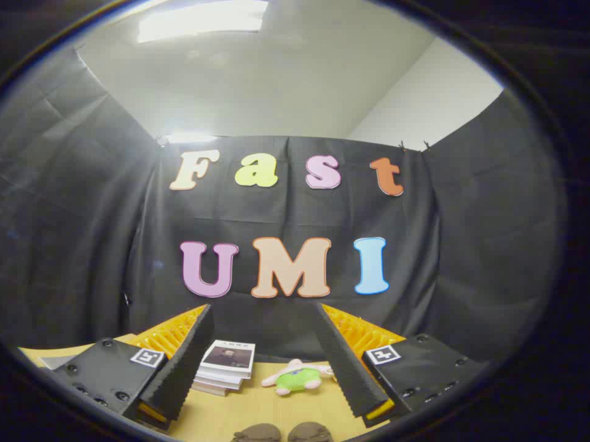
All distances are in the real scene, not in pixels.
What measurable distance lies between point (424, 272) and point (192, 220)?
129.9 centimetres

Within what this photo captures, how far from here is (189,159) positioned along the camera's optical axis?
120.5cm

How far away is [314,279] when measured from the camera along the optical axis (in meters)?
0.908

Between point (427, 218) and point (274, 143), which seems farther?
point (274, 143)

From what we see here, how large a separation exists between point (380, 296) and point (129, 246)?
1.377 meters

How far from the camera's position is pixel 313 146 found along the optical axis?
125.0 centimetres

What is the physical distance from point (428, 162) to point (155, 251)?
1764 millimetres

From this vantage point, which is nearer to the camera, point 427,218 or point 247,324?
point 247,324

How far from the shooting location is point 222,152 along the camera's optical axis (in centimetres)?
124.2

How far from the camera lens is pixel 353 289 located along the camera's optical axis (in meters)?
0.889

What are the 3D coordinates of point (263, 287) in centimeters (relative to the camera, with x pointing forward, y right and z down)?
(88.9, -14.2, 35.8)

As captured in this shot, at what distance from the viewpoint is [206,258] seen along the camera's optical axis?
0.942 metres

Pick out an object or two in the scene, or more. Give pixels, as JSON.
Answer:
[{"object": "wooden table", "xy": [263, 409]}]

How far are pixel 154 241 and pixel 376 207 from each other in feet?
4.121

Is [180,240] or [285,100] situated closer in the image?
[180,240]

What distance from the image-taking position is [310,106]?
2.344 metres

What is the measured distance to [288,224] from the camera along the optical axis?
103.4 cm

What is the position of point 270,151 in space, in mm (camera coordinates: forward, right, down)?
(1240, -150, -524)
